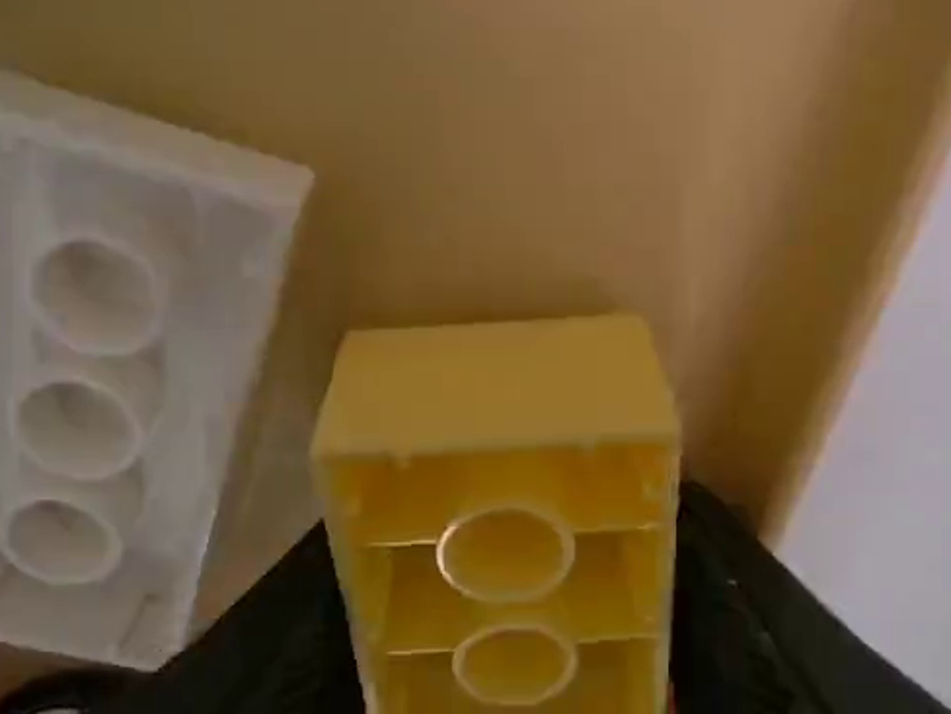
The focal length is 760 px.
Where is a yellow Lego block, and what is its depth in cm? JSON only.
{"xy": [501, 389], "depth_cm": 7.2}
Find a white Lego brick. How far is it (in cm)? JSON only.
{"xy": [92, 365], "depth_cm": 7.6}
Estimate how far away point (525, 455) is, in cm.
6.8
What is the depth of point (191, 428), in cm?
8.0
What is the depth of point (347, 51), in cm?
7.4
